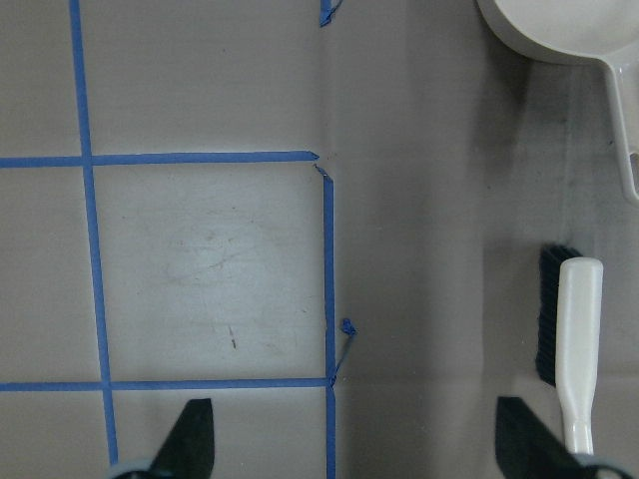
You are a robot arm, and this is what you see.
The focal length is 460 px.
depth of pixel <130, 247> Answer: 474 millimetres from the camera.
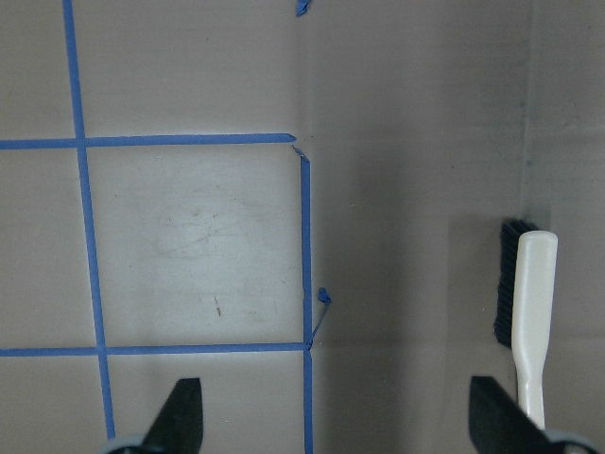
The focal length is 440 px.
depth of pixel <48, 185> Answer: 476 millimetres from the camera.
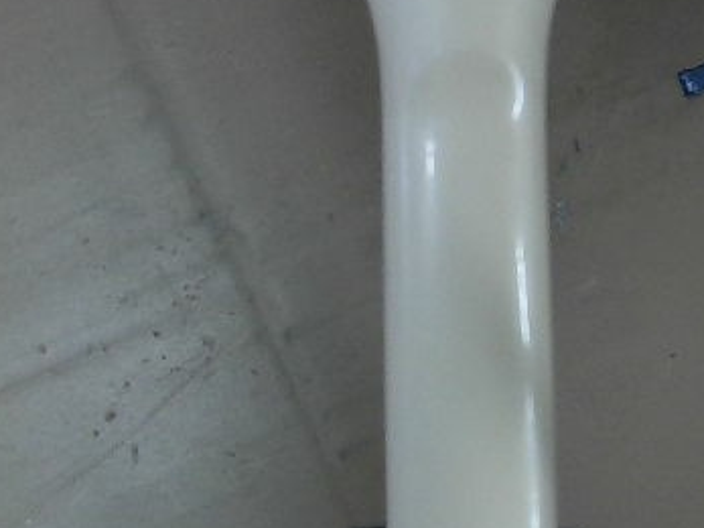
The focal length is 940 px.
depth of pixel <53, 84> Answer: 378 millimetres from the camera.
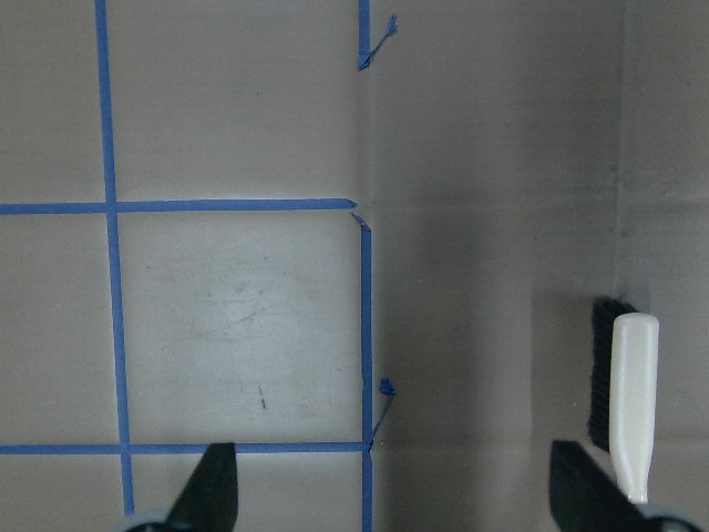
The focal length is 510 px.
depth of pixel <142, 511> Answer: 513 millimetres from the camera.
